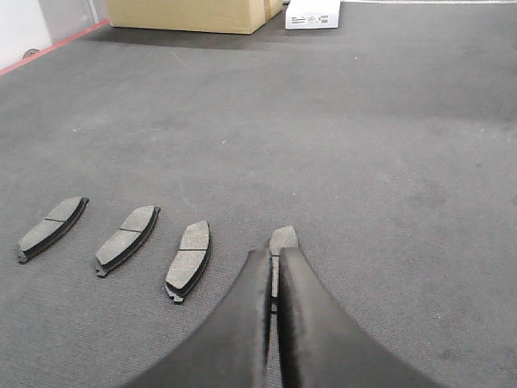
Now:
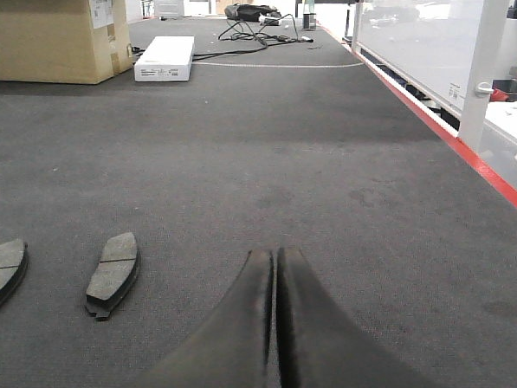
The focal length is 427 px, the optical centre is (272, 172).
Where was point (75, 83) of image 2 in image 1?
[232, 33]
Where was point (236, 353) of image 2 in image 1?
on the gripper
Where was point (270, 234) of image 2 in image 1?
[422, 242]
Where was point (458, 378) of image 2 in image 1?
out of view
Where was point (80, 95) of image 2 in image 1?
[237, 49]
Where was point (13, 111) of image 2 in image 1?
[183, 68]
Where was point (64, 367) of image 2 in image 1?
hidden
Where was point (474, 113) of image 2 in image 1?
out of view
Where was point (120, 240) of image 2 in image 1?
[283, 233]
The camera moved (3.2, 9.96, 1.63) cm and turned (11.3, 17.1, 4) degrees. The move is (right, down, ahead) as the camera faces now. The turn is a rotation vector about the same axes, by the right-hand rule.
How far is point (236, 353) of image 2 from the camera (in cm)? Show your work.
Same point in image 1: it moves with the camera, so can't triangulate
Depth ~ 7.4 cm
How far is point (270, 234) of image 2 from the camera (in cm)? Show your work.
Same point in image 1: (422, 242)
Lens distortion: small
With the camera's turn undone = (422, 242) rotated by (-11.3, -17.1, -4) degrees = (300, 320)
Parallax in y = 320 - 234 = 86 px
Pixels from centre = 320 - 172 = 148 px
Depth = (focal length * move down - pixels from centre * move ahead) / parallax = (427 * 9.96 - 148 * 1.63) / 86 = (4252.92 - 241.24) / 86 = 4011.68 / 86 = 46.6 cm
